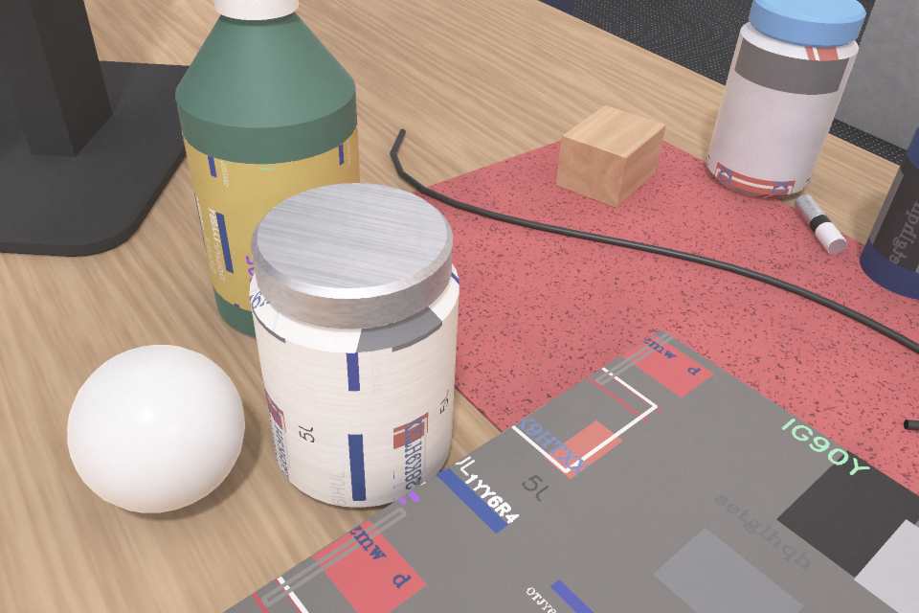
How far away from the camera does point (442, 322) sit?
0.24 m

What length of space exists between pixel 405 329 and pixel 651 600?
0.358ft

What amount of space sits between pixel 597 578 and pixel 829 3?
1.085ft

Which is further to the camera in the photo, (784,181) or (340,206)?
(784,181)

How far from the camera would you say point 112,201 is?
0.41m

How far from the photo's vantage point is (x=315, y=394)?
243 millimetres

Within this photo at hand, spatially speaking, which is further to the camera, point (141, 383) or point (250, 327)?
point (250, 327)

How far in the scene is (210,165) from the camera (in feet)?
0.98

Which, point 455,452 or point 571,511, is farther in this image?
point 455,452

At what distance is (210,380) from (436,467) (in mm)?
85

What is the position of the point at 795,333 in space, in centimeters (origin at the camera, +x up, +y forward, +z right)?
(-1.3, 36.6, 15.5)

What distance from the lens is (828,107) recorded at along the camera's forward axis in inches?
16.66

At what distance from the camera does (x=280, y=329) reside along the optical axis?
0.23 meters

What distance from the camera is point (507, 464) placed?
0.27 m

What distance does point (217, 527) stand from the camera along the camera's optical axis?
27.4cm

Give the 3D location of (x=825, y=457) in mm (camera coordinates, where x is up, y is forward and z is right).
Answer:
(-54, 282, 131)

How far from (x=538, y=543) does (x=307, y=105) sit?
0.569 feet
